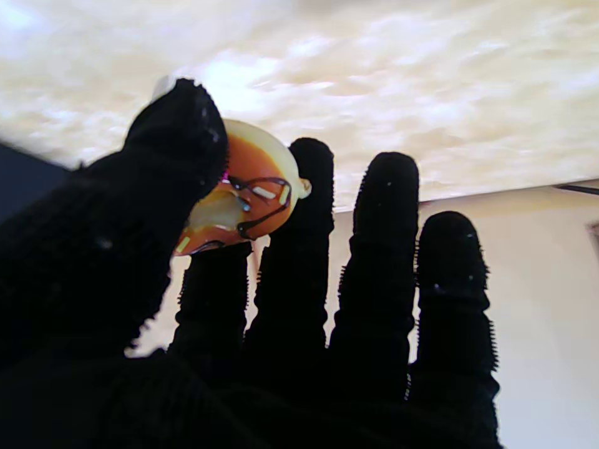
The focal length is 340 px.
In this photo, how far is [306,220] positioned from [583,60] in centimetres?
19.0

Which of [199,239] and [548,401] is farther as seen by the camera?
[548,401]

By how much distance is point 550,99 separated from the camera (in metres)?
0.23

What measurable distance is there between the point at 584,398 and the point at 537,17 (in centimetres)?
32.8

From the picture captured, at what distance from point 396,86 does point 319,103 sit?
0.05 m

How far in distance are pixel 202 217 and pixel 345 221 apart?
40.2 cm

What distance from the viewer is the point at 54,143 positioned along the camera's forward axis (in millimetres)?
246

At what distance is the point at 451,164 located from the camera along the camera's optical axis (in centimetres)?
32.0

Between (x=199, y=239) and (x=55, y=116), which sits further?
(x=55, y=116)

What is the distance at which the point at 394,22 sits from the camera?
6.36 inches

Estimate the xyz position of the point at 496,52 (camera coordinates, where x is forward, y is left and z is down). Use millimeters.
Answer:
(184, -100, -88)

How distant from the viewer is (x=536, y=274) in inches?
14.47

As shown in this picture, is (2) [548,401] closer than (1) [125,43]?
No

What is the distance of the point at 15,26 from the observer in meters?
0.14

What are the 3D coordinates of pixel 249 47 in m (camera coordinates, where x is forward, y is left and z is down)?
(0.169, 0.025, -0.088)

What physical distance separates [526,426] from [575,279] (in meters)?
0.15

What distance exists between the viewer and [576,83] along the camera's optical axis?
0.21 meters

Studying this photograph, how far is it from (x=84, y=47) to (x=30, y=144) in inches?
5.28

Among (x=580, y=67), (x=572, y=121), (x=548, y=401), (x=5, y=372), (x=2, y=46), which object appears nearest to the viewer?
(x=5, y=372)

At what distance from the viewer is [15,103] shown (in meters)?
0.20

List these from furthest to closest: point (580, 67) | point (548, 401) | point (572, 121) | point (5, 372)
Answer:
point (548, 401) > point (572, 121) > point (580, 67) > point (5, 372)

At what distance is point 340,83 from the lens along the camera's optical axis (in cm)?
20.0

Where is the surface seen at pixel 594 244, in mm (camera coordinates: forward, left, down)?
(358, -288, 20)
